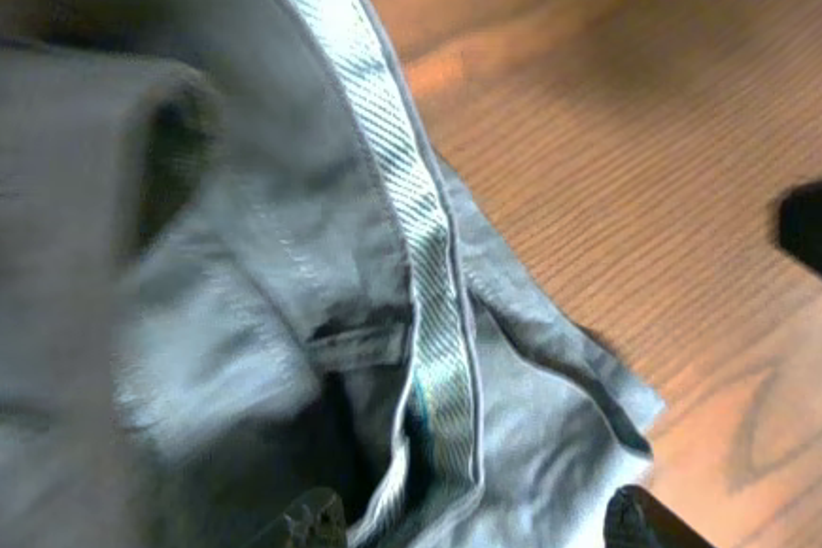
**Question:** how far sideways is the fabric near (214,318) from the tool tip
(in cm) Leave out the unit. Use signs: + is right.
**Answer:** -8.1

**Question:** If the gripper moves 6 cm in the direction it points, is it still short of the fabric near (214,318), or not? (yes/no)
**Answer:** yes

